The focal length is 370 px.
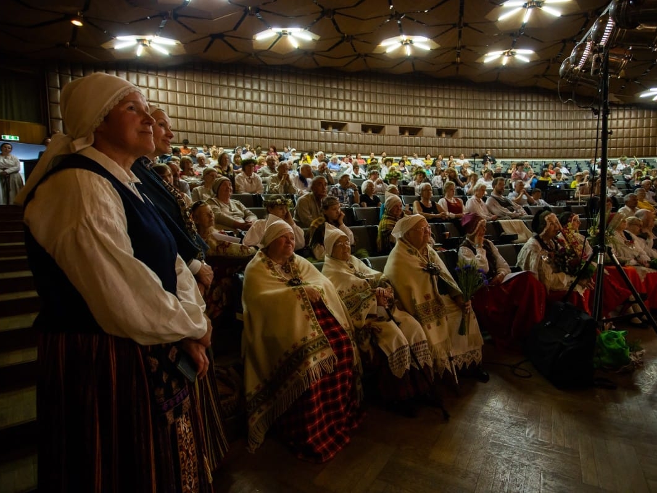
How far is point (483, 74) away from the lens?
14.0 metres

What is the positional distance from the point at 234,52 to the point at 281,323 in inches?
452

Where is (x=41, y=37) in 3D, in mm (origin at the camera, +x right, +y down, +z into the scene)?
(-6661, -4854, 8737)

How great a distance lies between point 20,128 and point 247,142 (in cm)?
607

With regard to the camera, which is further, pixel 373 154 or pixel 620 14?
pixel 373 154

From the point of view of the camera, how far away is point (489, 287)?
3233 mm

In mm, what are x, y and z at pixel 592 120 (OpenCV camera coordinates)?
(10955, -5212, 14775)

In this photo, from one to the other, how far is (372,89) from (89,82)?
585 inches

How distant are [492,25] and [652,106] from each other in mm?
11061

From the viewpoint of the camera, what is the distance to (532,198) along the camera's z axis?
690 centimetres

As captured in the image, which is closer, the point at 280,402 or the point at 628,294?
the point at 280,402

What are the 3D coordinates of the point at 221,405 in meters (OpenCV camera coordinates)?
(-0.57, 0.85, 1.99)

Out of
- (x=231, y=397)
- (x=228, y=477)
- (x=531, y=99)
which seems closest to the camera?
(x=228, y=477)

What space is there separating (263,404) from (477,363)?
1.59m

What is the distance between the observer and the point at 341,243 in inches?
103

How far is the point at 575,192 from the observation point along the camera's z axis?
8.31 m

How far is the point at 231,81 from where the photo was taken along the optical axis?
1257cm

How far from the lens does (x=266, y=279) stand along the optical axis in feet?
7.03

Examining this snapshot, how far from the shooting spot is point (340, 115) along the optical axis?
46.3 ft

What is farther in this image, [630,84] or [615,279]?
[630,84]

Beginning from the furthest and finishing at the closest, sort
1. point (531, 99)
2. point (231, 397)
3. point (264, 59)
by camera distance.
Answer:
point (531, 99), point (264, 59), point (231, 397)

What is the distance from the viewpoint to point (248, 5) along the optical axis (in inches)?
326

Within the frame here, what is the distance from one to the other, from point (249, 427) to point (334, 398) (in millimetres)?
473
